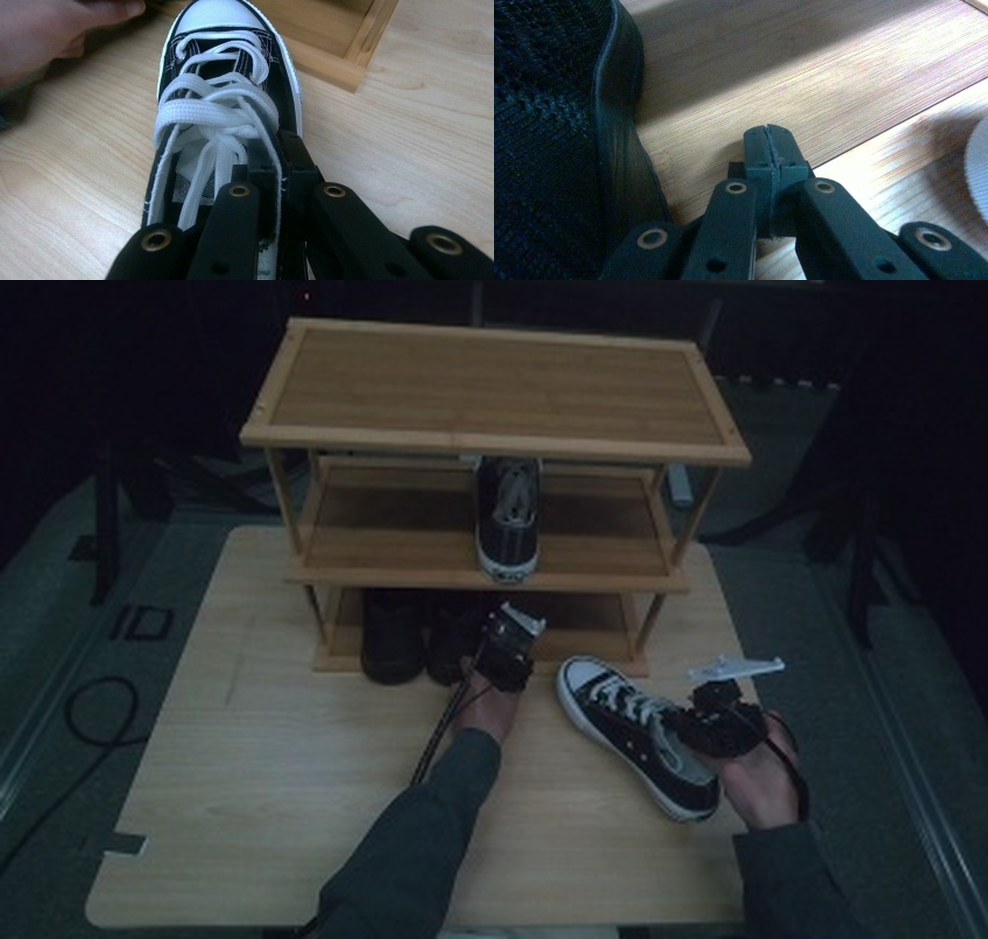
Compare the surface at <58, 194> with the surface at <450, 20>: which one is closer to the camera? the surface at <58, 194>
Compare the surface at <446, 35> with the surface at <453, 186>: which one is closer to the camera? the surface at <453, 186>
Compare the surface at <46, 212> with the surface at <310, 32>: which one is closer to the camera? the surface at <46, 212>
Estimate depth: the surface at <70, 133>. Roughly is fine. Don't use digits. two hundred six millimetres
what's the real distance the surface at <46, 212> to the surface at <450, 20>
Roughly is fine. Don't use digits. three hundred seventy-four millimetres
